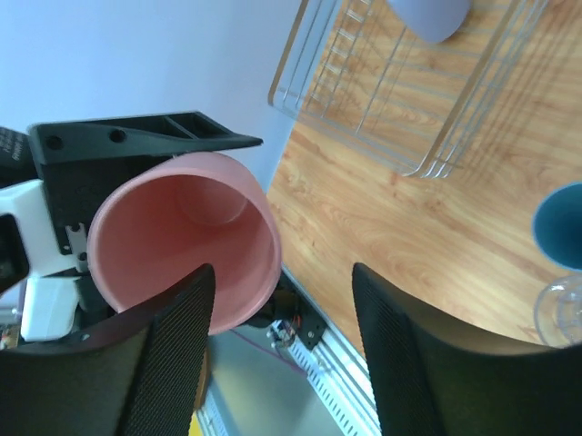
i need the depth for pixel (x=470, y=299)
0.458 m
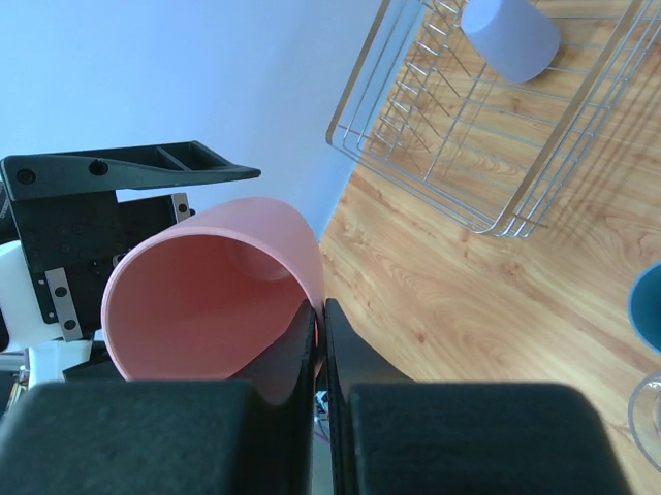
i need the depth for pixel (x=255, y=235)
0.126 m
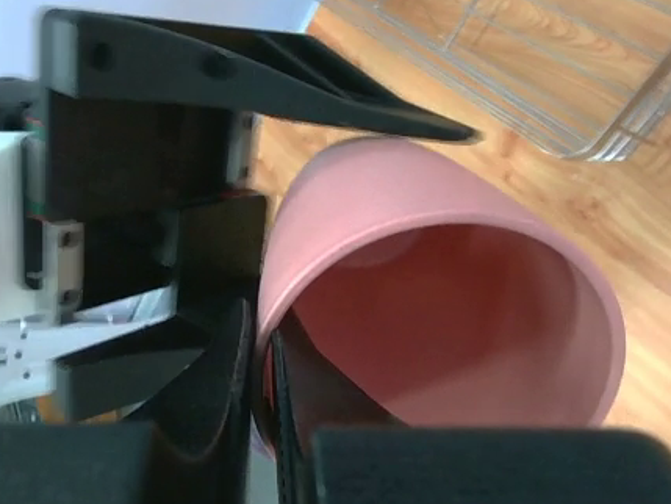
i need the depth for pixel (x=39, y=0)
0.599 m
